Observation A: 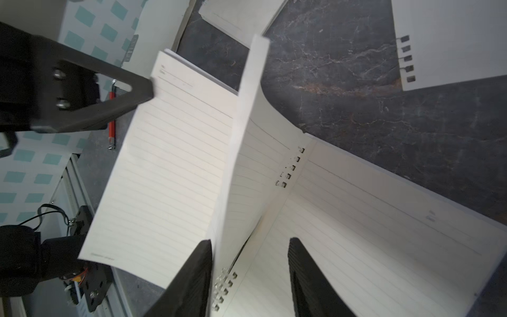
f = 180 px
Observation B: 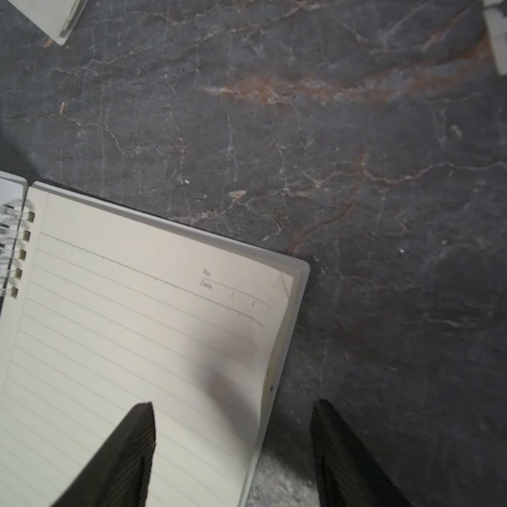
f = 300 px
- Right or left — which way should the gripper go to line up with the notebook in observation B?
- left
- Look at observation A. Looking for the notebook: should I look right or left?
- right
